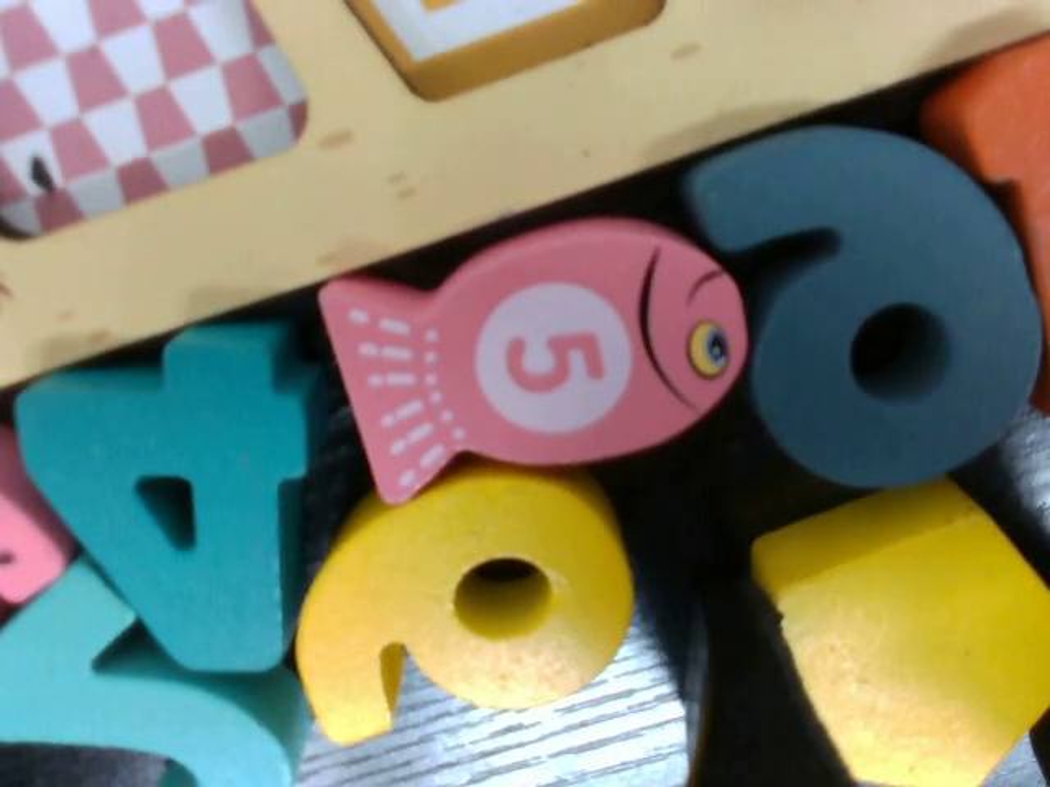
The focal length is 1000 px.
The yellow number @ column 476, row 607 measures 3.6 cm across.
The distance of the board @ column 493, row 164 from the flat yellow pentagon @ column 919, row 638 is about 6.7 cm.
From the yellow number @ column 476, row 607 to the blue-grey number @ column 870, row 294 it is 5.3 cm.
